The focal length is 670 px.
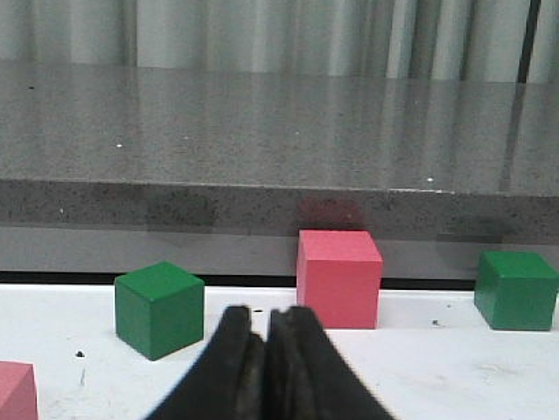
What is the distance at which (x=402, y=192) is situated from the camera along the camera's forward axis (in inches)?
22.58

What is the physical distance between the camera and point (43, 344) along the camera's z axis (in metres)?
0.494

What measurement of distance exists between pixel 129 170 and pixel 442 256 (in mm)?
288

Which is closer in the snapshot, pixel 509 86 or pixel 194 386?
pixel 194 386

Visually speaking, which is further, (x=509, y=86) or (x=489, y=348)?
(x=509, y=86)

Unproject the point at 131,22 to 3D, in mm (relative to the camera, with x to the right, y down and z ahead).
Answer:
(-261, -331, 1182)

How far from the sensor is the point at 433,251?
23.54 inches

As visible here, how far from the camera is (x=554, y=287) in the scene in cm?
53.5

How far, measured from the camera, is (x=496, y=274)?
538 millimetres

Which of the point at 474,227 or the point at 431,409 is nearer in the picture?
the point at 431,409

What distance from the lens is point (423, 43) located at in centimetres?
120.0

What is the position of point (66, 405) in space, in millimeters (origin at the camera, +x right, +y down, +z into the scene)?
(-135, 124, 429)

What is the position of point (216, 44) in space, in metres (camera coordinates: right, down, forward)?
(-0.111, -0.292, 1.179)

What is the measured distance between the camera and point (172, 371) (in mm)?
471

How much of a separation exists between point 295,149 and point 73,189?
0.753ft

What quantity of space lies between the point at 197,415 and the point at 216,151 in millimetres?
591

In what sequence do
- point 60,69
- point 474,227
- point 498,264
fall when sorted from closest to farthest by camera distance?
point 498,264, point 474,227, point 60,69

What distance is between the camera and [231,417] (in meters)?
0.077

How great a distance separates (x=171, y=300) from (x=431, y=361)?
0.644 ft

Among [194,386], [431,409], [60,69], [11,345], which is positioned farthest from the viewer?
[60,69]

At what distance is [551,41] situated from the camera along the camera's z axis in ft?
3.897

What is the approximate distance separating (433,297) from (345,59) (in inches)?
26.21

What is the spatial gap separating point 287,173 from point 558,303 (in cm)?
26.6
